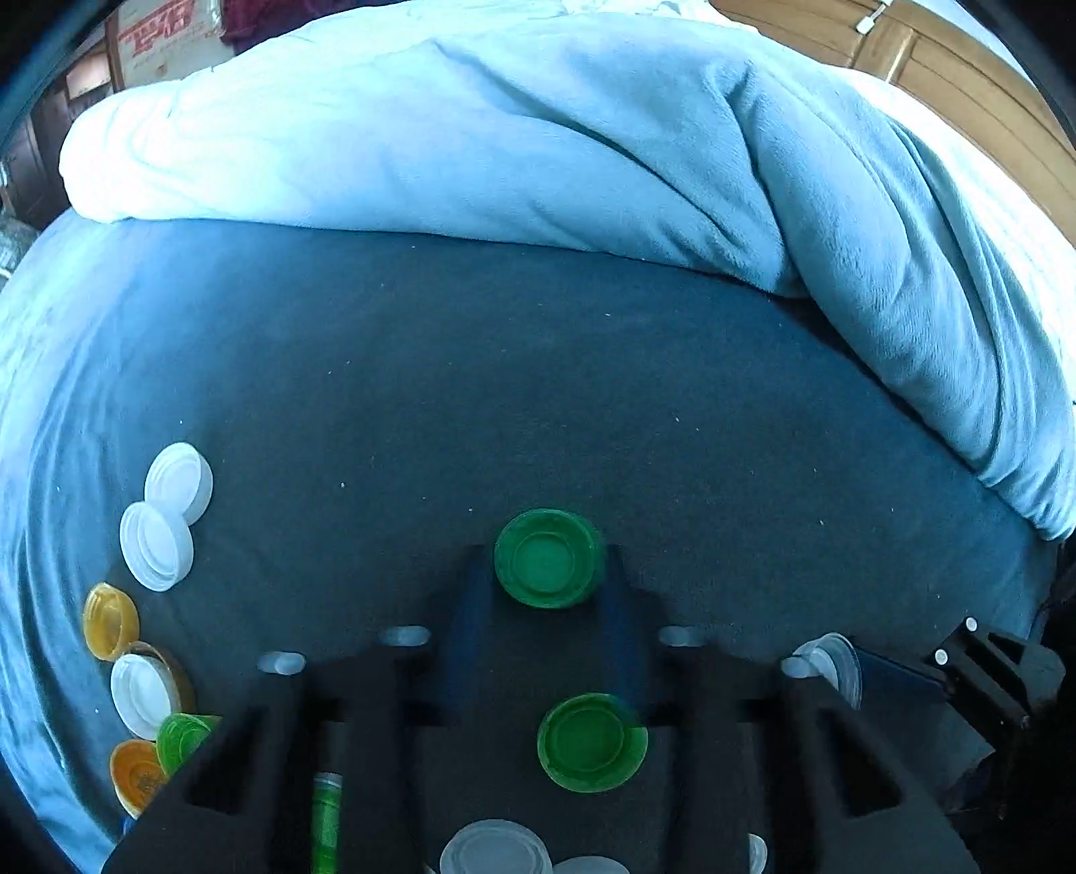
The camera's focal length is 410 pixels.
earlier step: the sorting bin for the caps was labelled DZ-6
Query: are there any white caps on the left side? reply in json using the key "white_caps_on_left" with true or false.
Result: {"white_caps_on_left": true}
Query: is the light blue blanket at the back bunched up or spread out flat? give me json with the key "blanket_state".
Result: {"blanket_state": "bunched up"}
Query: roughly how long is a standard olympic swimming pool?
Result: an olympic swimming pool is 50 metres long.
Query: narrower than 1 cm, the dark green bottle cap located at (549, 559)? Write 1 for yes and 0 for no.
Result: 0
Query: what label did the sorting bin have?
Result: the sorting bin was labelled DZ-6.
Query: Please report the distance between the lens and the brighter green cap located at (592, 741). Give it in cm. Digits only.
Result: 9.5
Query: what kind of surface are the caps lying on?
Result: they're lying on a dark, bluish-grey cloth that looks like a bed sheet.
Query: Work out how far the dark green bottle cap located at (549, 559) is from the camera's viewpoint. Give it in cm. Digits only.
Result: 11.8
